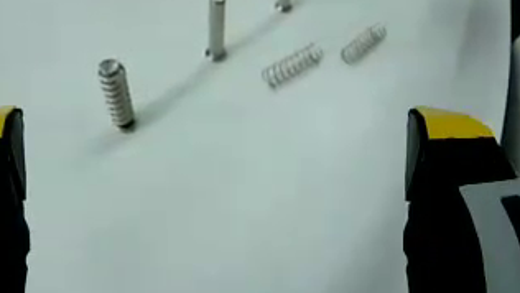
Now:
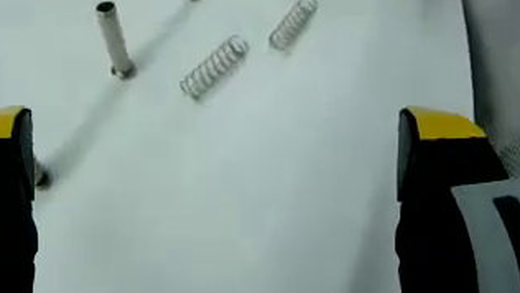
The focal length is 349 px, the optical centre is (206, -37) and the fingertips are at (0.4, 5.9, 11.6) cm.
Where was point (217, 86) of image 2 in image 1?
[292, 81]
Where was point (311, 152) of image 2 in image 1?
[358, 146]
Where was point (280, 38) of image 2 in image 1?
[350, 54]
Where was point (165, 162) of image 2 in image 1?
[237, 130]
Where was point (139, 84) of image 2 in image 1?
[226, 68]
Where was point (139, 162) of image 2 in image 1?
[216, 126]
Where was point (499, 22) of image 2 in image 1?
out of view
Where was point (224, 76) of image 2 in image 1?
[299, 74]
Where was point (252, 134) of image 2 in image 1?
[313, 123]
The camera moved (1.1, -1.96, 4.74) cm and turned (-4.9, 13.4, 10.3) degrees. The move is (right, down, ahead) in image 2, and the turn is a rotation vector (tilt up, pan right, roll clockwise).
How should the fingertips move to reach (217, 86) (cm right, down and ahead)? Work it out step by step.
Same point in image 1: (292, 81)
Lens distortion: small
With the camera's turn undone = (292, 81) rotated by (4.9, -13.4, -10.3) degrees = (224, 36)
Shift in y = 36 − 86 = -50 px
Pixels from centre = 36 − (-37) = 73 px
Depth = (focal length × move down − pixels from centre × move ahead) / shift = (349 × (-1.96) − 73 × 4.74) / (-50) = (-684.04 − 346.02) / (-50) = -1030.06 / (-50) = 20.6 cm
Right of the camera ≈ 0.7 cm
Down from the camera ≈ 7.6 cm
From the fingertips = (right, down, depth) − fingertips = (0.7, 7.6, 20.6) − (0.4, 5.9, 11.6) = (0.3, 1.7, 9.0) cm
Would the fingertips close on that exact spot? no
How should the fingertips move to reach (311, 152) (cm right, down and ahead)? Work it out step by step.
Same point in image 1: (358, 146)
Lens distortion: noticeable, but triangulation still works here
With the camera's turn undone = (358, 146) rotated by (4.9, -13.4, -10.3) degrees = (289, 78)
Shift in y = 78 − 152 = -74 px
Pixels from centre = 78 − (-37) = 115 px
Depth = (focal length × move down − pixels from centre × move ahead) / shift = (349 × (-1.96) − 115 × 4.74) / (-74) = (-684.04 − 545.1) / (-74) = -1229.14 / (-74) = 16.6 cm
Right of the camera ≈ 5.8 cm
Down from the camera ≈ 10.4 cm
From the fingertips = (right, down, depth) − fingertips = (5.8, 10.4, 16.6) − (0.4, 5.9, 11.6) = (5.4, 4.5, 5.0) cm
Would the fingertips close on that exact spot? no
